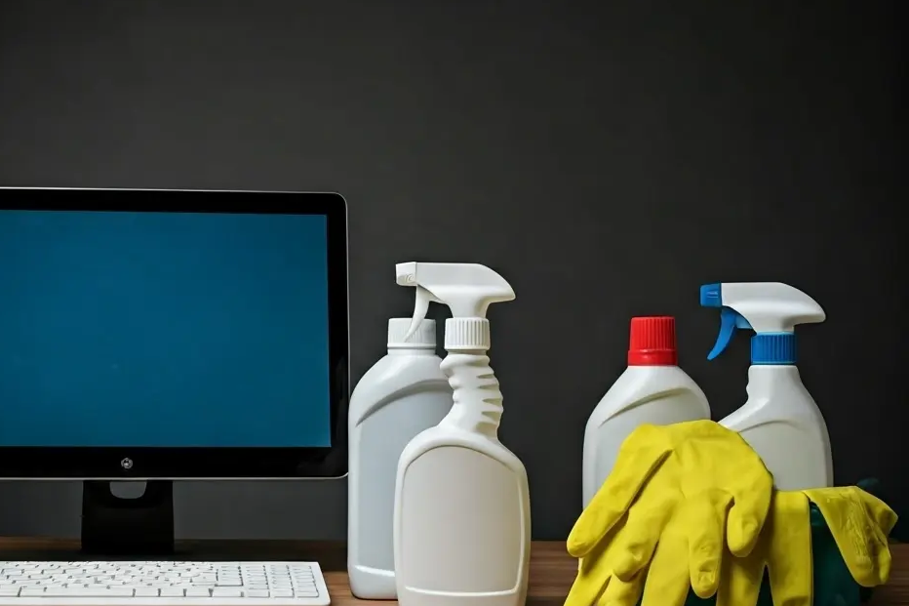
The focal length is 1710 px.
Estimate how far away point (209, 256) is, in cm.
166.1
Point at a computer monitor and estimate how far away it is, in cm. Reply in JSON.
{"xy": [124, 341], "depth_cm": 165.4}
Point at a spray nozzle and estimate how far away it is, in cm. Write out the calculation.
Pixel: (761, 316)
Edges: (700, 303), (824, 319)
Apparent size = sqrt((824 - 700)**2 + (319 - 303)**2) = 125 px
True size ~ 10.6 cm
Distance from the camera = focal length * true size / apparent size = 1710 * 10.6 / 125 = 145.0 cm
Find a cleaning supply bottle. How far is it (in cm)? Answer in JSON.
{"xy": [461, 468], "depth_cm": 141.5}
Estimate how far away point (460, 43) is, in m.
1.983
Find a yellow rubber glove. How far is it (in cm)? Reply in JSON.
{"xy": [663, 528], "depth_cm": 134.0}
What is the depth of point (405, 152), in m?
1.984
